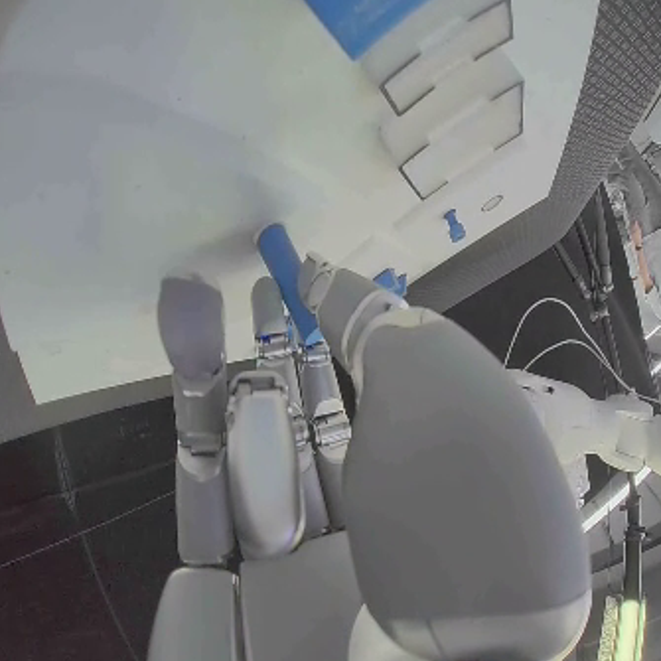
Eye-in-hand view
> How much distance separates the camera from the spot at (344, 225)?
Somewhere near 7 in.
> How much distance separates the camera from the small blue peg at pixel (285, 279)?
Somewhere near 5 in.
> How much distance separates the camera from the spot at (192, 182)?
Somewhere near 4 in.
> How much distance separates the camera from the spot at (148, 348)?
Somewhere near 8 in.
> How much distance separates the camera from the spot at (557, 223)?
Somewhere near 14 in.
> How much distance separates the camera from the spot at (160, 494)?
Somewhere near 25 in.
